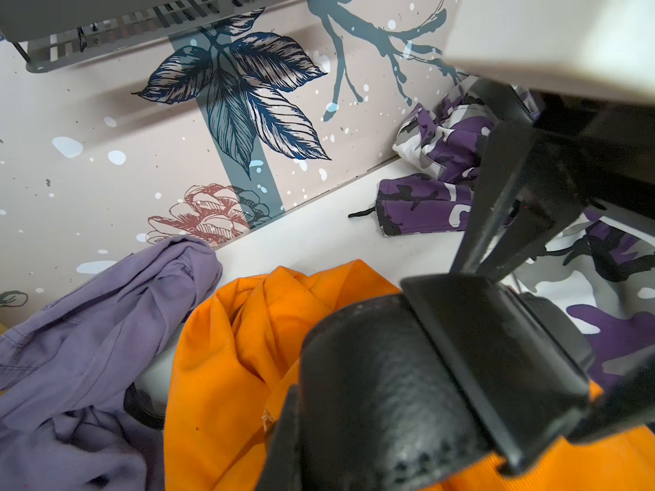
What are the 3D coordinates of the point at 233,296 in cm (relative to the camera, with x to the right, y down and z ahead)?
(-11.3, 5.6, 32.1)

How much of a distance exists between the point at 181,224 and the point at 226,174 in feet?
0.420

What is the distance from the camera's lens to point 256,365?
0.253 meters

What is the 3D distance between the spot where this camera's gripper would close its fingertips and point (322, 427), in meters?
0.040

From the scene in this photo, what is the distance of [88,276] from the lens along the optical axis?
0.481 m

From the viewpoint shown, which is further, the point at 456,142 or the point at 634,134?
the point at 456,142

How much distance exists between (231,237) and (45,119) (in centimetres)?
33.4

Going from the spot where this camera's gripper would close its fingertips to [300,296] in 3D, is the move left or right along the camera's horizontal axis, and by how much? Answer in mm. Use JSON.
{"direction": "left", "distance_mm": 25}

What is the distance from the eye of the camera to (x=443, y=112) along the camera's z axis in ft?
2.169

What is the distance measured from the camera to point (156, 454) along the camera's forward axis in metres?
0.285

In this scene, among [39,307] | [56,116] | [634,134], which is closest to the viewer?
[634,134]

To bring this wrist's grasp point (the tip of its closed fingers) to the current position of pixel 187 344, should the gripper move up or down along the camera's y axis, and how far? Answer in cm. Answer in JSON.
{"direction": "down", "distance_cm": 4.3}

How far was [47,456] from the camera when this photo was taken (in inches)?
9.53

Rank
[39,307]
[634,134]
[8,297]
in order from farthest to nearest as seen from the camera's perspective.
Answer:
[39,307] > [8,297] > [634,134]

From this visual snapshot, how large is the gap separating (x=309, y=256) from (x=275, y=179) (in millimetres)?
197

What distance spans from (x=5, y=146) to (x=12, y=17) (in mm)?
241

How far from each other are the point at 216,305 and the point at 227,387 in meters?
0.081

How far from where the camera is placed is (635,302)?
333mm

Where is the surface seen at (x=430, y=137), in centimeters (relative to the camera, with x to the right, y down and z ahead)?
(19.5, -19.4, 53.9)

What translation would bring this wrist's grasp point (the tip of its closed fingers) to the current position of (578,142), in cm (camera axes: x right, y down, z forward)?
(9.8, -8.4, 1.1)

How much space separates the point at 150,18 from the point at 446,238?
0.467m

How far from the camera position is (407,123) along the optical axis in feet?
1.965

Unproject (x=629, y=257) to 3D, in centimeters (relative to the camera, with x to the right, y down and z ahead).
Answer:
(37.0, 1.3, 36.7)

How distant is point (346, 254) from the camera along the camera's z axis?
475mm

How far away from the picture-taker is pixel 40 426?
266 millimetres

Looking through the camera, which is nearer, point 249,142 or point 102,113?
point 102,113

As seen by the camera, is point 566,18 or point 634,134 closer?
point 566,18
